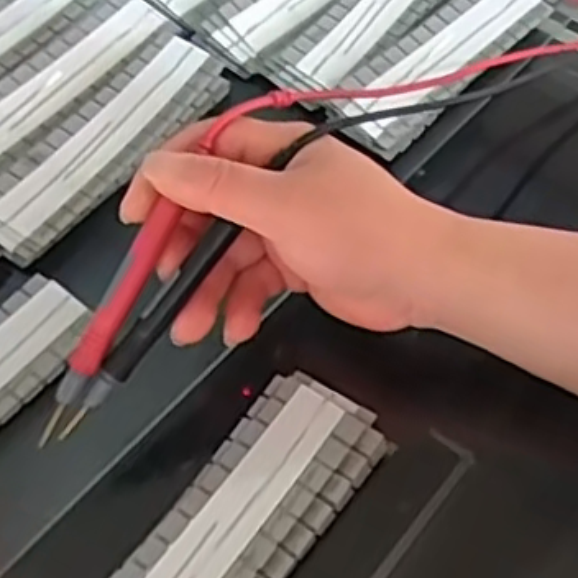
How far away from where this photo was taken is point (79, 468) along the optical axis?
0.389m

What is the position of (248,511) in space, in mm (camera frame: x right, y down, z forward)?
(-13, 78, 345)

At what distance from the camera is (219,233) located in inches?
13.28

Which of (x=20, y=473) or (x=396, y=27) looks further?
(x=396, y=27)

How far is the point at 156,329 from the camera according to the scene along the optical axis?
340 millimetres

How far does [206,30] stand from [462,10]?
0.134 m

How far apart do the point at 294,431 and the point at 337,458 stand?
0.75 inches

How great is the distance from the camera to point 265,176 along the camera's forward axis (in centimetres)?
32.0

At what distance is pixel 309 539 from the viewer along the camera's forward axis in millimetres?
341

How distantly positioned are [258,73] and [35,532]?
0.230 metres

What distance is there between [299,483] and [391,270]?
88 mm

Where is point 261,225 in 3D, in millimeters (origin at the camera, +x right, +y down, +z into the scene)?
(-9, -22, 320)

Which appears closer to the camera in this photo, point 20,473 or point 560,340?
point 560,340

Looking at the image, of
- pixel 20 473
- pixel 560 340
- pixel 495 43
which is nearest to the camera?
pixel 560 340

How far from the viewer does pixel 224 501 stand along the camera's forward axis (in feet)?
1.137

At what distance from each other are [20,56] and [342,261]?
9.77 inches

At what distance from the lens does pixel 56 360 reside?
15.29 inches

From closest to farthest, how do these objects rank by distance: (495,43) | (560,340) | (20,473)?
(560,340) < (20,473) < (495,43)

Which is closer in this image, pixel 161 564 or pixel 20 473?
pixel 161 564

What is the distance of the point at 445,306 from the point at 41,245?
185mm

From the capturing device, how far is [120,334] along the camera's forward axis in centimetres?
34.2

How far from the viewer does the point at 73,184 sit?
425mm

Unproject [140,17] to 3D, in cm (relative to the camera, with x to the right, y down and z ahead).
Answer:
(-7.7, -14.2, 47.8)
